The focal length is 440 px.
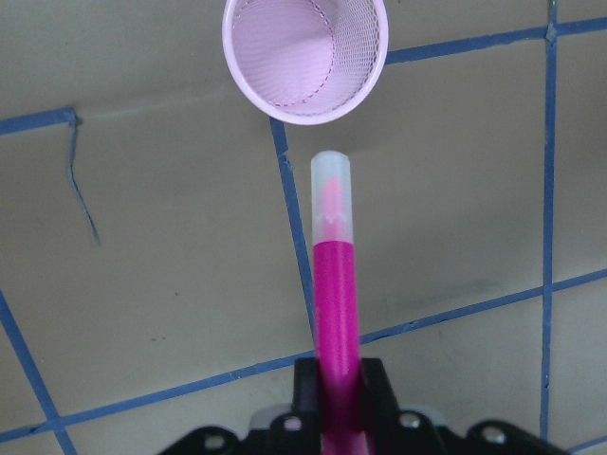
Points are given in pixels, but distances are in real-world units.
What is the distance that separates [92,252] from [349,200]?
0.248 meters

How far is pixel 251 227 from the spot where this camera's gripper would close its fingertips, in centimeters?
21.7

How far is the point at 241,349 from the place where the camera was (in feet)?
1.297

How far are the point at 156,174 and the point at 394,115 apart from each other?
7.61 inches

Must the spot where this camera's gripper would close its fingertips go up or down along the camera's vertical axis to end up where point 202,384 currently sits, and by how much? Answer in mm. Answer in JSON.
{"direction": "down", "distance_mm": 84}

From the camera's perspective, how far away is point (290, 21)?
1.034 ft

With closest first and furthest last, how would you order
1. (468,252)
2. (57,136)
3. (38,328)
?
(57,136), (38,328), (468,252)

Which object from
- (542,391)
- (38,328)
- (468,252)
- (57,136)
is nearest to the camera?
(57,136)

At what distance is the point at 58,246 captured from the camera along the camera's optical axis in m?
0.335

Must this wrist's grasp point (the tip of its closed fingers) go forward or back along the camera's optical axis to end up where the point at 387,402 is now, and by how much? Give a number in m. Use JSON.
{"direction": "back", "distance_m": 0.035}

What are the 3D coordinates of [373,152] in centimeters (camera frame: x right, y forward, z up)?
(5.6, 36.4, 6.2)

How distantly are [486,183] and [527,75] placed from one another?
0.313 ft

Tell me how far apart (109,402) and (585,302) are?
0.478 m

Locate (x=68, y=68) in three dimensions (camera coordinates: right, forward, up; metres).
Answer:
(-0.162, 0.301, 0.109)

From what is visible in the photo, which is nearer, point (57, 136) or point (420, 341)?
point (57, 136)

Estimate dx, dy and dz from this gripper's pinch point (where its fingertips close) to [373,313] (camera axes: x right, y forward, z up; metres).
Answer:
(0.051, 0.252, -0.022)

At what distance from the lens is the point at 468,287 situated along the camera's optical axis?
0.425m

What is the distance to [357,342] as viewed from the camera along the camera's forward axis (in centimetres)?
15.4

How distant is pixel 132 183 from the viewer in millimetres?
332

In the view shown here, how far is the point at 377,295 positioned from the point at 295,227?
0.104 meters

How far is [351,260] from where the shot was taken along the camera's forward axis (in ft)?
0.545

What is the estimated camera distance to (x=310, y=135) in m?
0.348

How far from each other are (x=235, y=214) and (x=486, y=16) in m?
0.254

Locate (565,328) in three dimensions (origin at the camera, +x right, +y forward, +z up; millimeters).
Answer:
(277, 468, -107)

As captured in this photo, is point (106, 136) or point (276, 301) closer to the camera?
point (106, 136)

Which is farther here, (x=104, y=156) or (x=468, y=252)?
(x=468, y=252)

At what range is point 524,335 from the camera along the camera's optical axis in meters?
0.459
